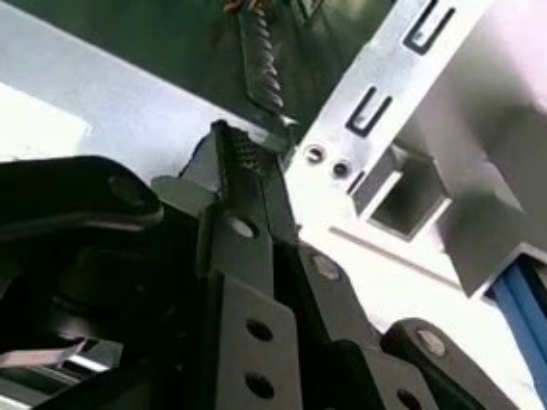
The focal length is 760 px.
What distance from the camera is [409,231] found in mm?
341

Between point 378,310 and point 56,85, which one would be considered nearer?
point 56,85

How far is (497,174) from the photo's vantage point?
376 millimetres

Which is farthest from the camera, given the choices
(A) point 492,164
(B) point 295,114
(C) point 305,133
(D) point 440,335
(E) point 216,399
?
(A) point 492,164

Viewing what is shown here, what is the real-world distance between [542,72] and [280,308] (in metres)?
0.284

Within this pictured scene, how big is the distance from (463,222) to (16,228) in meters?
0.318

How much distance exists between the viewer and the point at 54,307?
106 millimetres

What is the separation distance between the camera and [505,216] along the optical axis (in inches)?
14.47

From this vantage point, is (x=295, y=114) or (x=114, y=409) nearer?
(x=114, y=409)

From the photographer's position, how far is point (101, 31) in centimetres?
18.2

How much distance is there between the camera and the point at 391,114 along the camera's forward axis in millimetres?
171

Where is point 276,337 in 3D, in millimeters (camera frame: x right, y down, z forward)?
(0, 16, 94)

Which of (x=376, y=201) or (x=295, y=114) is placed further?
(x=376, y=201)

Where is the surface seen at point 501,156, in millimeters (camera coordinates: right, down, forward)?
(102, -22, 362)

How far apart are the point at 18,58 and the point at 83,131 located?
2.3cm

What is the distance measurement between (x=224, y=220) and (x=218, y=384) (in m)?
0.046

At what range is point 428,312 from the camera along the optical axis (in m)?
0.423

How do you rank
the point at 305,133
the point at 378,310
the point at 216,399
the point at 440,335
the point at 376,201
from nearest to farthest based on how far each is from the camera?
the point at 216,399, the point at 440,335, the point at 305,133, the point at 376,201, the point at 378,310

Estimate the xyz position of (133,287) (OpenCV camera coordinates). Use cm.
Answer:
(-2.0, 1.2, 11.0)

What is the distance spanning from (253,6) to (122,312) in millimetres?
173

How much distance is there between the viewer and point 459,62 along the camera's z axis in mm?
347

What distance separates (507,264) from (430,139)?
6.6 centimetres

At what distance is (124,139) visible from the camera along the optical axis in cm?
18.5
